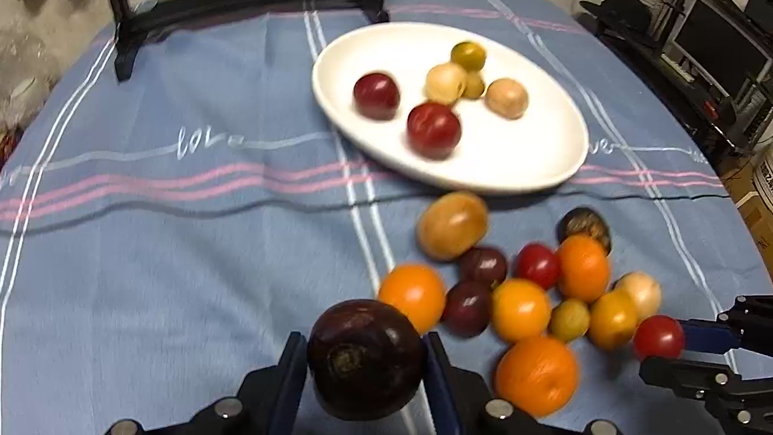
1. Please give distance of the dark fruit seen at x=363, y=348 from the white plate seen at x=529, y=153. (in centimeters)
The distance is about 25.5 cm.
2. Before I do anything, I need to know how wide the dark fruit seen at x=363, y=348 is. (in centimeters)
It's about 3.7 cm across.
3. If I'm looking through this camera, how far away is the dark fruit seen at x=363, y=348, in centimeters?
Maybe 10.8 cm.
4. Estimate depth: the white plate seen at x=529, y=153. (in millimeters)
I'd say 283 mm.
